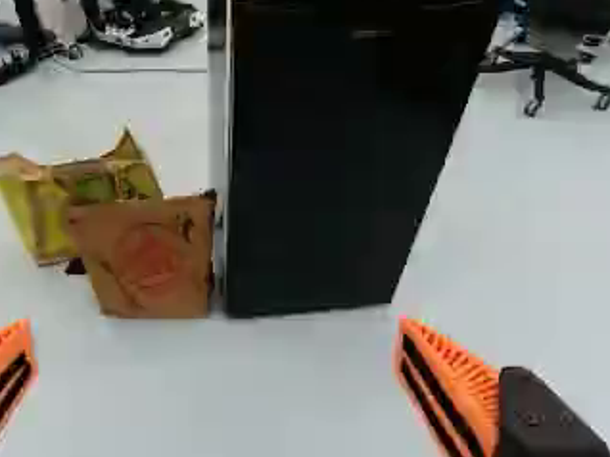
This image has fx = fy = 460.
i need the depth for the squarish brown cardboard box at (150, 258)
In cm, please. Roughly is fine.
110 cm, roughly.
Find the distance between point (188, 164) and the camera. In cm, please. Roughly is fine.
I'd say 172 cm.
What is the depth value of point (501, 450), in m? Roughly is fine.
Roughly 0.13 m from the viewpoint.
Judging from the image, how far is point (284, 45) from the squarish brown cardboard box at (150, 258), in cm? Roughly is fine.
About 61 cm, straight-line.
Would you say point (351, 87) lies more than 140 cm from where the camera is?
no
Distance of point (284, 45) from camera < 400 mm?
no
